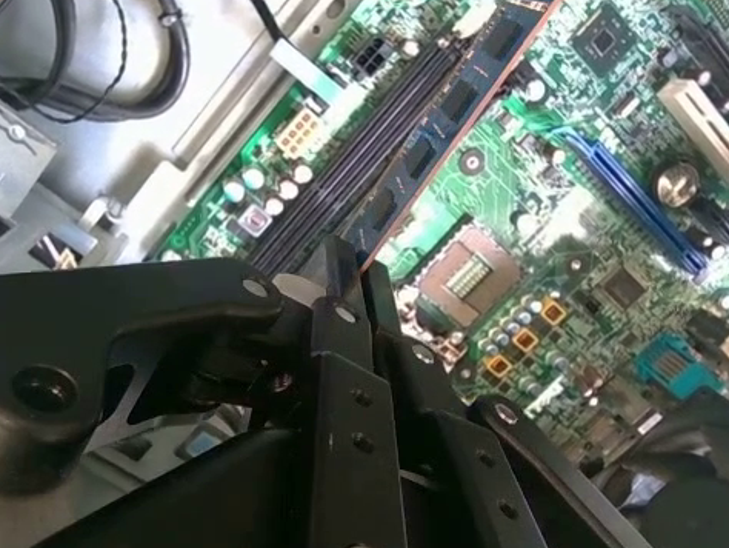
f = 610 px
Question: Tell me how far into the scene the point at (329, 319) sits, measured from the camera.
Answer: 0.116 metres

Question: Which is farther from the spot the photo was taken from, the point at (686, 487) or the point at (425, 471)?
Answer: The point at (686, 487)

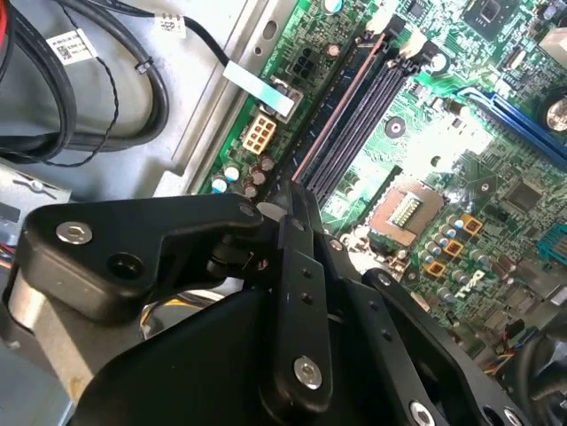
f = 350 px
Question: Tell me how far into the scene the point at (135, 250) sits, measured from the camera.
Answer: 0.072 metres

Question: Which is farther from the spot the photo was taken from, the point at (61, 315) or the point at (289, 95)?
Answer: The point at (289, 95)

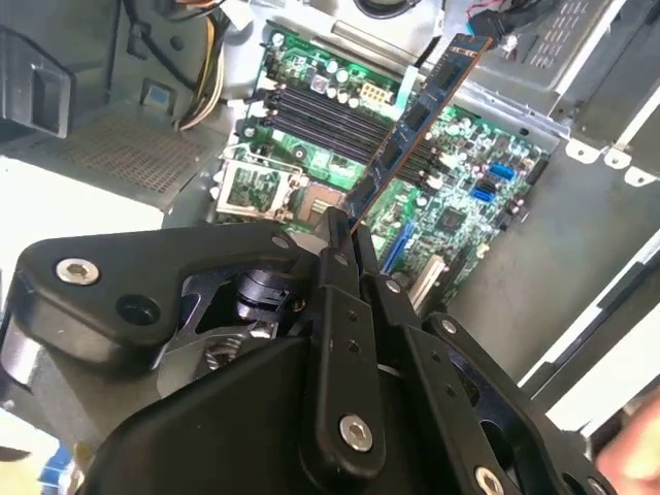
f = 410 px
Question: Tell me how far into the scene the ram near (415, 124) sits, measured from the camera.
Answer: 0.144 metres

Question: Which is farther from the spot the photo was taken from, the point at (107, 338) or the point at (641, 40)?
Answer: The point at (641, 40)

